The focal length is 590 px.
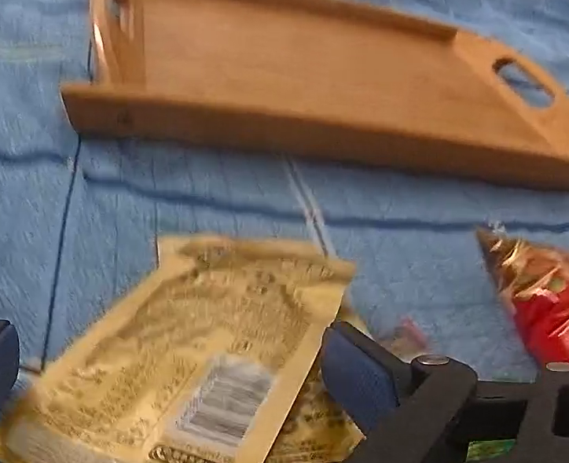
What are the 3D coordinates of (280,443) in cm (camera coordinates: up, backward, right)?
(-5.3, -14.1, 0.0)

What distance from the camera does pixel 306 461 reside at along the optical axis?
0.139 m

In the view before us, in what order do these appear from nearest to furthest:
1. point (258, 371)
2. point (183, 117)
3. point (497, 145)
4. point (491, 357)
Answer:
point (258, 371)
point (491, 357)
point (183, 117)
point (497, 145)

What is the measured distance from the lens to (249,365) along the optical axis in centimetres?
15.5

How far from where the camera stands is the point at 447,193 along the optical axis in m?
0.311

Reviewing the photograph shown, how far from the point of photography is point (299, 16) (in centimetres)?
46.9

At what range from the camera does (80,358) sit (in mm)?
152

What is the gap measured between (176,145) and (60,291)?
11.2cm

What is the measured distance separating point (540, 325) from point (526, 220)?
0.117 meters

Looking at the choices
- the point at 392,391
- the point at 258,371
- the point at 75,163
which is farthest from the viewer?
the point at 75,163

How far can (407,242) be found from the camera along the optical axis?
0.262m

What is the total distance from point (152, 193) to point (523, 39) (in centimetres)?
58.2

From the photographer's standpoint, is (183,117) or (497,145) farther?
(497,145)

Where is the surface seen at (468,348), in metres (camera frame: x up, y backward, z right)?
(-0.045, -0.218, 0.072)

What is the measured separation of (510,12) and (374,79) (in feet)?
1.639

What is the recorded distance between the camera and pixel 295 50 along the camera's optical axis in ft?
1.330

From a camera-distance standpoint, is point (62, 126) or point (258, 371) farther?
point (62, 126)

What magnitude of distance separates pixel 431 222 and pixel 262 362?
0.152m

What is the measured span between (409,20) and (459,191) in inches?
10.41

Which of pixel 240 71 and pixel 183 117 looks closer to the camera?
pixel 183 117

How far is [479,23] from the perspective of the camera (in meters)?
0.665

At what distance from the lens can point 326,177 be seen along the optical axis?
0.290 meters

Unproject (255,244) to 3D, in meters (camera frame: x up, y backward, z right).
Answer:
(-0.005, -0.216, -0.011)
